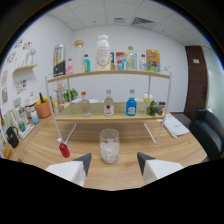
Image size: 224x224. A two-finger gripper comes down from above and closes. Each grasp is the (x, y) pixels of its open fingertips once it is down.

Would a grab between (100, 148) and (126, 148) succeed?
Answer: No

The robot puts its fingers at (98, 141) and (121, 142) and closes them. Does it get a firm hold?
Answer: Yes

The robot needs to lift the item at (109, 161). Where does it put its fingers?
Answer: [[97, 142], [121, 141]]

